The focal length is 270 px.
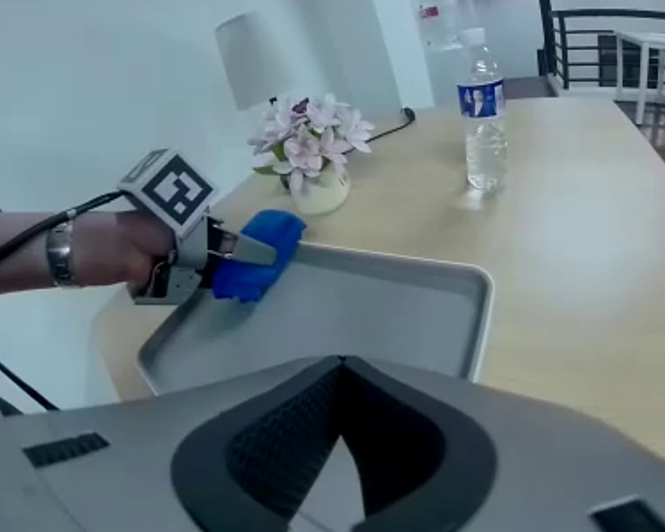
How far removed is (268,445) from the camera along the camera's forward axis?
7.2 cm

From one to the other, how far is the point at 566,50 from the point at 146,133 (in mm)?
3834

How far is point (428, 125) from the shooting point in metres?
0.63

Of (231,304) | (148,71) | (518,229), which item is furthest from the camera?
(148,71)

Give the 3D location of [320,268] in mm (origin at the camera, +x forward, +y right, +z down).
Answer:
(356, -17, 4)

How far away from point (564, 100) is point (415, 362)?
2.606 feet

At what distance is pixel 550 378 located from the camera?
17.7 centimetres

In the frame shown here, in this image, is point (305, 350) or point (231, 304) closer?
point (305, 350)

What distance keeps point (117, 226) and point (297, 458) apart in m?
0.26

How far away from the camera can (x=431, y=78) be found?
1.43 meters

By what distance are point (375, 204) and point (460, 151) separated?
22.3 cm

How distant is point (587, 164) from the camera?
0.31 meters

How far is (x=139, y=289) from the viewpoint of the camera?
0.852ft

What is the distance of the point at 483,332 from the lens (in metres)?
0.20

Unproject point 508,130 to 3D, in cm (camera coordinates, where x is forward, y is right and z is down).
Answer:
(46.9, 38.6, -28.8)

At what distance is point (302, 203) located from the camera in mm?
475

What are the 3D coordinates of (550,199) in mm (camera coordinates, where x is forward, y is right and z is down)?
(300, 305, -84)

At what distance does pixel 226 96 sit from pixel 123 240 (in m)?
0.69

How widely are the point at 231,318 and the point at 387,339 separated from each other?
0.699 ft

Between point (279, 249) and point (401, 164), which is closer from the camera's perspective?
point (279, 249)

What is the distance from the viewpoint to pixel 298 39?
2.761 feet

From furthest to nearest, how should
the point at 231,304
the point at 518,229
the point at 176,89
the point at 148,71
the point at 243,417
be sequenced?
the point at 176,89, the point at 148,71, the point at 231,304, the point at 518,229, the point at 243,417

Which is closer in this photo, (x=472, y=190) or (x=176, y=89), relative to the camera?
(x=472, y=190)
